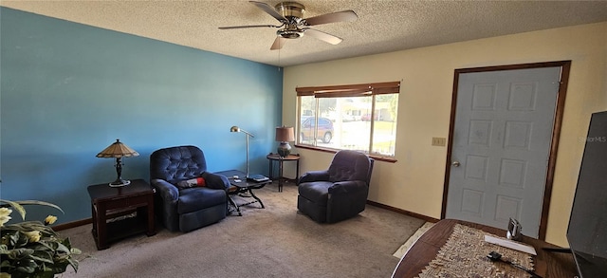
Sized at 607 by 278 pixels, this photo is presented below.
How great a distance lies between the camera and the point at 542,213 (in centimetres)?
270

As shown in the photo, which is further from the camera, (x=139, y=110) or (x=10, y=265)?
(x=139, y=110)

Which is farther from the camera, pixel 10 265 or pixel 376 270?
pixel 376 270

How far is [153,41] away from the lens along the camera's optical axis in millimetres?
3402

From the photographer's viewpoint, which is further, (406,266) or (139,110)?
(139,110)

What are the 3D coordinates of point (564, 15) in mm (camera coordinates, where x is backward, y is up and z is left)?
(-2254, 1093, -2316)

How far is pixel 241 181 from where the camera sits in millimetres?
3604

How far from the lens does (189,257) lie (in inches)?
96.1

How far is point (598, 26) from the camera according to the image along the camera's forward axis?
2.38 meters

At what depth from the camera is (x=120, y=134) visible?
325 centimetres

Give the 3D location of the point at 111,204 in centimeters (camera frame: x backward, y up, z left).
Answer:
(-254, -65, 192)

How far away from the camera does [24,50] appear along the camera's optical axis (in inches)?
102

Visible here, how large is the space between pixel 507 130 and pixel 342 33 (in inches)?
85.5

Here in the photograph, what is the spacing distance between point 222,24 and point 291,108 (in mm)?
2578

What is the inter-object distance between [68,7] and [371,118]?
382 cm

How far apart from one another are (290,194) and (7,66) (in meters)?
3.70

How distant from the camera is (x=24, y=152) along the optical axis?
8.72 feet

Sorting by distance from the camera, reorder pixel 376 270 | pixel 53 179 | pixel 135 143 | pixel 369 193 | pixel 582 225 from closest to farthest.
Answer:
pixel 582 225 → pixel 376 270 → pixel 53 179 → pixel 135 143 → pixel 369 193

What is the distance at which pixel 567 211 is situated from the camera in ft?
8.42

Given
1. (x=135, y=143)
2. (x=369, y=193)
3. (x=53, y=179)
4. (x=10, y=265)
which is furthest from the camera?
(x=369, y=193)

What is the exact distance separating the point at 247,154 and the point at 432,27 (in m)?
3.45

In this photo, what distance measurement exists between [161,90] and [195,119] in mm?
630

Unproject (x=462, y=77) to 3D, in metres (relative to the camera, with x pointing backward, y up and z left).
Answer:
(-3.13, 0.76, -1.96)
